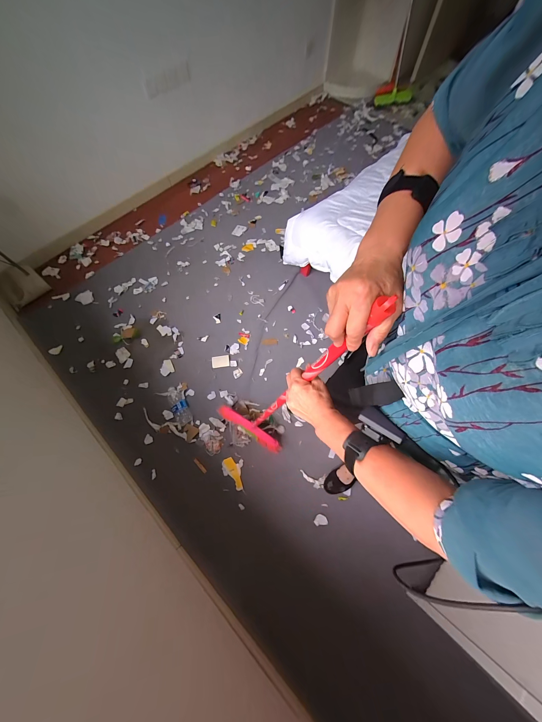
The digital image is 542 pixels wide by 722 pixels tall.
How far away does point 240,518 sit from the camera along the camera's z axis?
1.095 meters

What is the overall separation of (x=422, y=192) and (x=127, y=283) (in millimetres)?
1725

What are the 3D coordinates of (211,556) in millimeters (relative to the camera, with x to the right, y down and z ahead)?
(-251, 830, 1037)

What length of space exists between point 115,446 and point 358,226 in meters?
1.590

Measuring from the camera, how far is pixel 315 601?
1046 millimetres

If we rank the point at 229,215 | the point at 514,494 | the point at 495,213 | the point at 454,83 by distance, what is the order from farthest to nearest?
the point at 229,215
the point at 454,83
the point at 514,494
the point at 495,213

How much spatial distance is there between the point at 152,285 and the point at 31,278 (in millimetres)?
760

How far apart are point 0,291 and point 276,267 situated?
1663 mm

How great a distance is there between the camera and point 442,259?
20.2 centimetres

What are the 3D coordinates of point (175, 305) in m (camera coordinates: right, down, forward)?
(-0.599, -0.351, 1.531)

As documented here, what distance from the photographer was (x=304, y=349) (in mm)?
1402

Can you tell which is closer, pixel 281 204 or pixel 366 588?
pixel 366 588

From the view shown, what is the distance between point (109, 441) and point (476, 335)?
57.35 inches

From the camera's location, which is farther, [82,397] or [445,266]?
[82,397]

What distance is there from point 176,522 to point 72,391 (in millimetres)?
883

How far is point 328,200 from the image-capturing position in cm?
123.4

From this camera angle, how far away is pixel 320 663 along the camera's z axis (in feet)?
3.182

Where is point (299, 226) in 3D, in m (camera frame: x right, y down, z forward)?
(0.146, -0.695, 1.263)

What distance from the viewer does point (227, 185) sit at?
182.3 cm

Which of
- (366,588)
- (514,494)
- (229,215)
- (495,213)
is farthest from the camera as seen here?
(229,215)

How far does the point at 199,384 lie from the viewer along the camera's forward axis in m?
1.343

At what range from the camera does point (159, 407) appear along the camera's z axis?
1.285 meters

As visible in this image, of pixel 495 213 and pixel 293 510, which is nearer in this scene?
pixel 495 213
